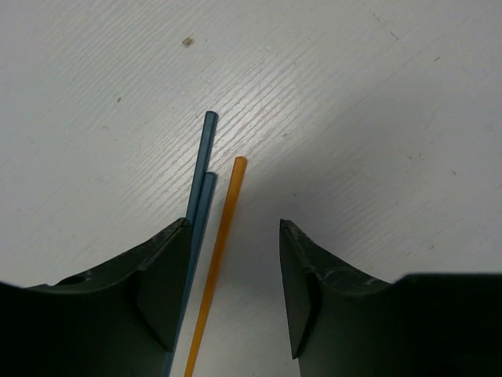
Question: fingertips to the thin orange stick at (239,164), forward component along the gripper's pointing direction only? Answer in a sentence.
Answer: The forward offset of the thin orange stick at (239,164) from the gripper's fingertips along the tool axis is 5 cm.

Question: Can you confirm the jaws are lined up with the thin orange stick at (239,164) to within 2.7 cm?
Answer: Yes.

